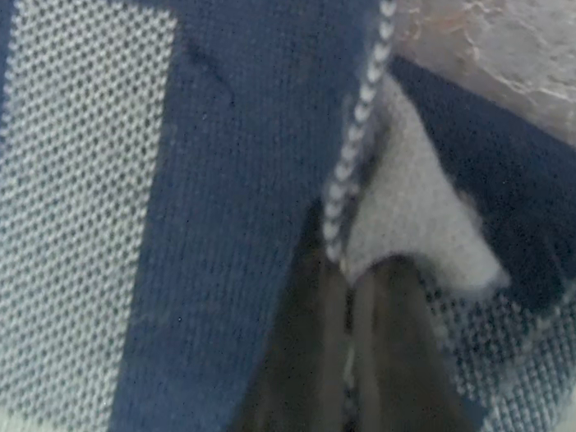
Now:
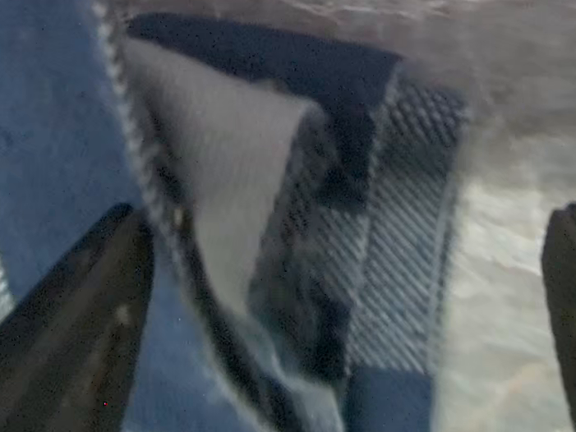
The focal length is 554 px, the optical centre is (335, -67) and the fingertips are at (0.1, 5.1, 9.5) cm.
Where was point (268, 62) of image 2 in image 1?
[479, 140]
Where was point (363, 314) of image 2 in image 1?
[496, 426]
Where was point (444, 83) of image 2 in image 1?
out of view
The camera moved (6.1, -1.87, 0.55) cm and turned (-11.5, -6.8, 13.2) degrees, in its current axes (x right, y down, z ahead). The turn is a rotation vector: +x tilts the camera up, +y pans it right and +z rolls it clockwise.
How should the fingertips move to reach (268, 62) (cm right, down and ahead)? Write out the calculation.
In image 1: (479, 140)
Lens distortion: small
Corrected for the turn = (479, 140) rotated by (11.5, 6.8, -13.2) degrees = (574, -17)
Shift in x = 574 - 268 = 306 px
Pixels from centre = 574 - 335 = 239 px
Depth = (focal length * move right - pixels from centre * move ahead) / shift = (554 * 6.1 - 239 * 0.55) / 306 = (3379.4 - 131.45) / 306 = 3247.95 / 306 = 10.6 cm
Right of the camera: about -1.3 cm
Down from the camera: about 2.3 cm
Offset = (right, down, depth) - fingertips = (-1.3, 2.3, 10.6) - (0.1, 5.1, 9.5) = (-1.4, -2.8, 1.1) cm
Would the fingertips close on that exact spot? no
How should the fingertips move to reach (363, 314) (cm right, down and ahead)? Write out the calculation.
In image 1: (496, 426)
Lens distortion: small
Corrected for the turn = (496, 426) rotated by (11.5, 6.8, -13.2) degrees = (631, 224)
Shift in x = 631 - 363 = 268 px
Pixels from centre = 631 - 335 = 296 px
Depth = (focal length * move right - pixels from centre * move ahead) / shift = (554 * 6.1 - 296 * 0.55) / 268 = (3379.4 - 162.8) / 268 = 3216.6 / 268 = 12.0 cm
Right of the camera: about 0.6 cm
Down from the camera: about 7.7 cm
Offset = (right, down, depth) - fingertips = (0.6, 7.7, 12.0) - (0.1, 5.1, 9.5) = (0.5, 2.6, 2.5) cm
Would the fingertips close on that exact spot? no
